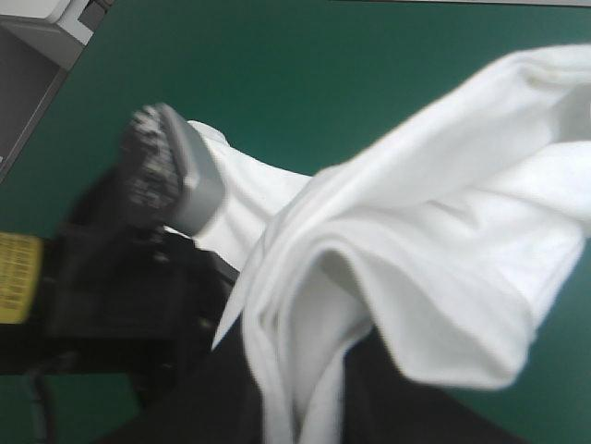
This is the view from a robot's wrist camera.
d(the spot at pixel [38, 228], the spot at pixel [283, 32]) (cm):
36
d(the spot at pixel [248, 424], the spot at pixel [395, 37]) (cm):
41
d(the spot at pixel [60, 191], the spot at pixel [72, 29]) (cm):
81
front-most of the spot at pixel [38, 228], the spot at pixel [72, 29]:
spot at pixel [38, 228]
